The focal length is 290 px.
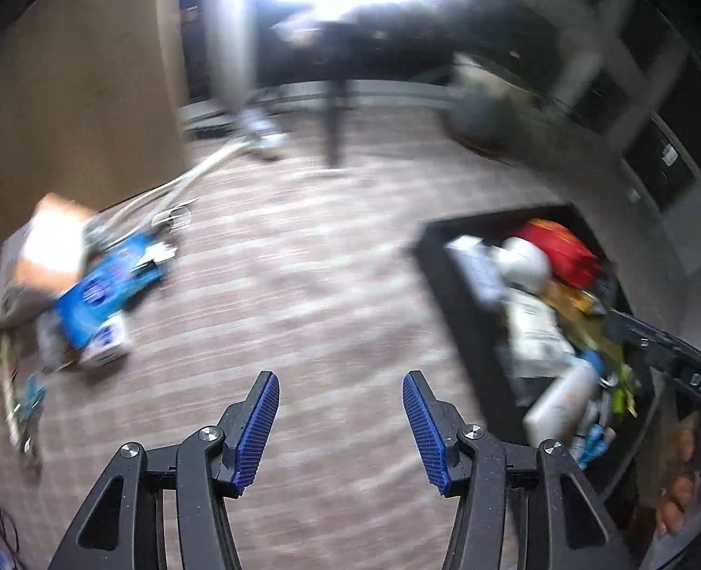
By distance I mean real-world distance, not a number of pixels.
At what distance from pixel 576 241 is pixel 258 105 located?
442 mm

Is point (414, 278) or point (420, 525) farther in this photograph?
point (414, 278)

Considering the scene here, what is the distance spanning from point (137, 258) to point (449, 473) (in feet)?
0.915

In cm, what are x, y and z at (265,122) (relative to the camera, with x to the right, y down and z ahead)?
(-10.0, -19.8, 29.6)

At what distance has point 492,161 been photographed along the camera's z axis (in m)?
0.378

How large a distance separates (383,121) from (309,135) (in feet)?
0.397

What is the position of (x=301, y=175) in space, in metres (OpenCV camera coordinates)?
(-0.052, -0.120, 0.293)

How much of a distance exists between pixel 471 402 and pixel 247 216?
0.871 ft

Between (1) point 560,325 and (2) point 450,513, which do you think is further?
(1) point 560,325

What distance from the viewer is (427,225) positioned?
0.806 ft

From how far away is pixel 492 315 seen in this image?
20.6 centimetres

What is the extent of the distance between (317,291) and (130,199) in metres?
0.263

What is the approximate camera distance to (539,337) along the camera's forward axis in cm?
20.4

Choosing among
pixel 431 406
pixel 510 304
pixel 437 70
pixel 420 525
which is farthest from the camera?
pixel 437 70

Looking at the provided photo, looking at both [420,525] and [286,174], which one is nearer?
[420,525]

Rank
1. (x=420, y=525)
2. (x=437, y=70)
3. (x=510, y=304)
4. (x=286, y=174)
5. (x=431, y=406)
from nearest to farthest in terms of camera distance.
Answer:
(x=431, y=406) < (x=420, y=525) < (x=510, y=304) < (x=286, y=174) < (x=437, y=70)

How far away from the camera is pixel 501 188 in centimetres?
35.1

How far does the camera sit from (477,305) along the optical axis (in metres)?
0.211

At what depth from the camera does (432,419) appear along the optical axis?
0.081m

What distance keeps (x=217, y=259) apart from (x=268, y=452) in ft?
0.544

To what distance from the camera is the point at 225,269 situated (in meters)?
0.232

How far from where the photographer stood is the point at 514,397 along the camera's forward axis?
182 mm

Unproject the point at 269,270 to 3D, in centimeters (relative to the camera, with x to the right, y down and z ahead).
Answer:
(-6.9, -1.3, 23.8)
